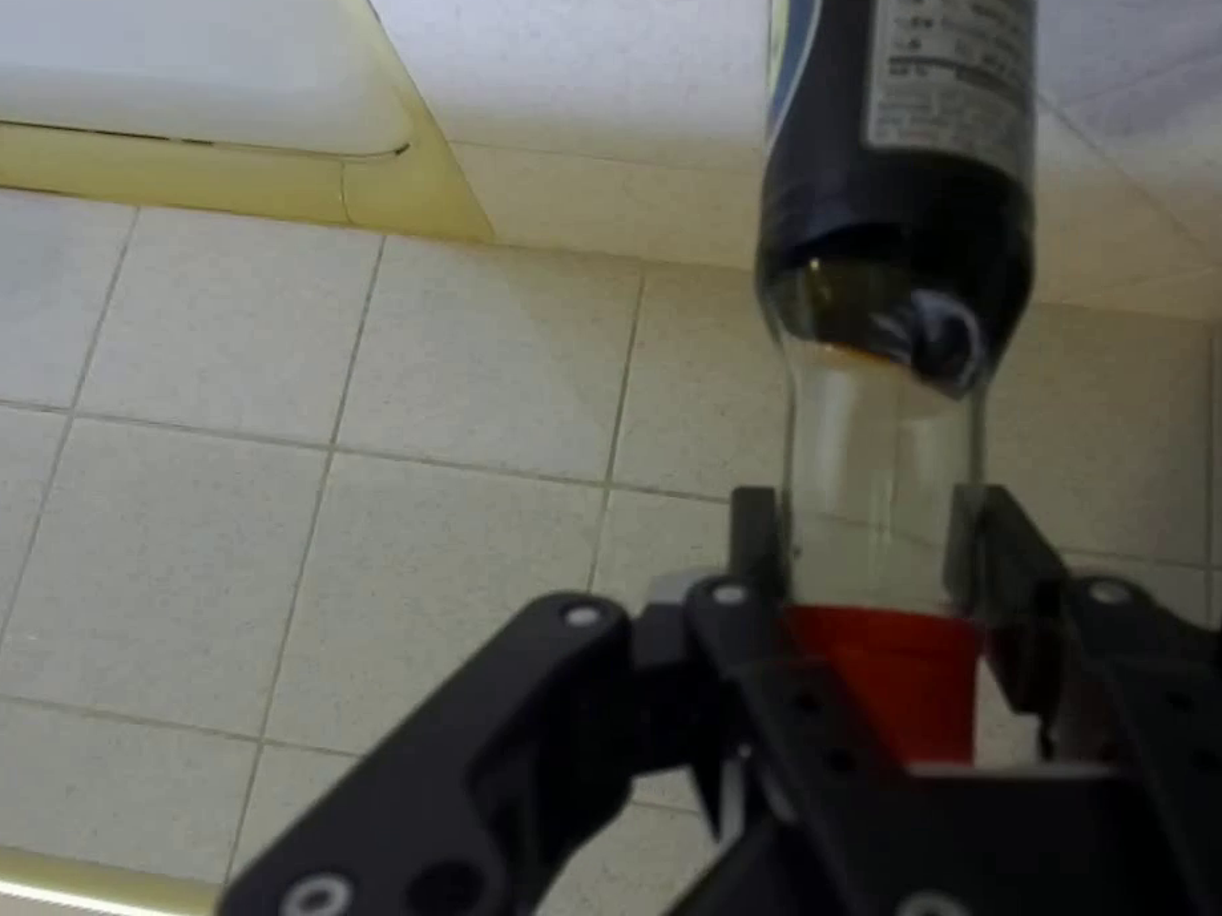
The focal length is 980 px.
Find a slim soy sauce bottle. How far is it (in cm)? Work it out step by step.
Pixel: (892, 266)
Edge pixels: (756, 280), (1029, 285)
Apparent span = sqrt((1029 - 756)^2 + (285 - 280)^2) = 273 px
Actual span: about 4.2 cm
Distance = focal length * actual span / apparent span = 980 * 4.2 / 273 = 15.1 cm
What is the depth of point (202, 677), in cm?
34.9
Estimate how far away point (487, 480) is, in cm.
36.1
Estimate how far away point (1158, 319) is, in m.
0.37
